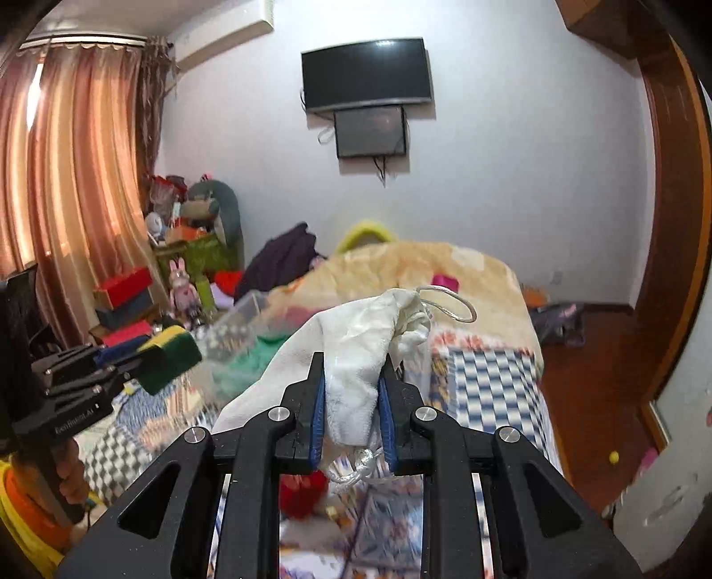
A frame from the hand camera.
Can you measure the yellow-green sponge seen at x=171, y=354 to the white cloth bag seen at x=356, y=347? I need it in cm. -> ~16.5 centimetres
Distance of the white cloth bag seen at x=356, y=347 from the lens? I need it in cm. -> ~11.3 centimetres
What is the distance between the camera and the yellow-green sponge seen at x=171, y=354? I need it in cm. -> ~18.6 centimetres
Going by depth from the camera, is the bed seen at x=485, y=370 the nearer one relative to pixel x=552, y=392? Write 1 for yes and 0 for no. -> 1
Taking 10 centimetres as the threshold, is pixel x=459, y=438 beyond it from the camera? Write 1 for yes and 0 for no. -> 0
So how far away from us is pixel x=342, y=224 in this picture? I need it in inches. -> ~66.7 inches
